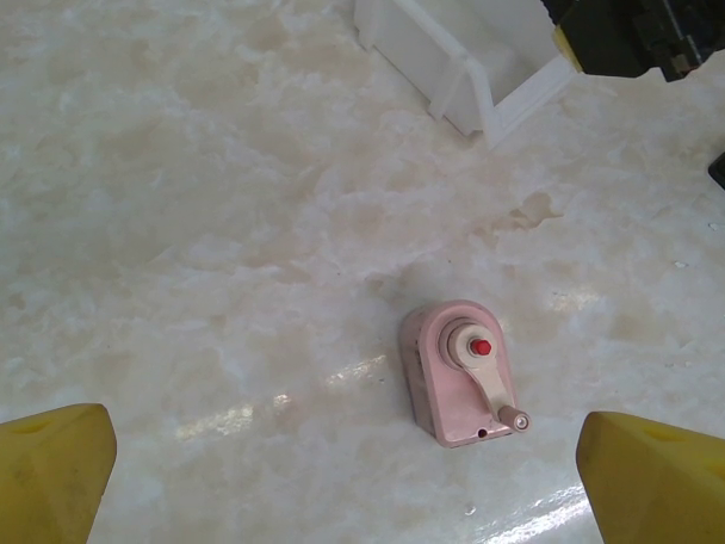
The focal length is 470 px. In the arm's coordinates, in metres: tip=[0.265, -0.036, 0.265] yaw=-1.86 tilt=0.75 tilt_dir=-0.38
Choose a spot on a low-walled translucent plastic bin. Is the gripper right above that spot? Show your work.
Low-walled translucent plastic bin: pixel (506, 66)
Spot straight below the gripper: (313, 412)
Gap right in the picture ≈ 0.167 m
Gap up in the picture ≈ 0.299 m
Picture right, in the arm's axes = (cos(yaw), sin(yaw)) = (cos(-1.86), sin(-1.86)) = (-0.285, -0.958)
Picture up, in the arm's axes = (-sin(yaw), cos(yaw)) = (0.958, -0.285)
Move = gap right × picture right + gap up × picture up = 0.167 × (-0.285, -0.958) + 0.299 × (0.958, -0.285) = (0.239, -0.245) m
Goal = tip + move = (0.265, -0.036) + (0.239, -0.245) = (0.504, -0.281) m
Length of the move = √(0.239² + (-0.245)²) = 0.342 m
Lined up (within 0.02 m)? 0.342 ≥ 0.02, so no
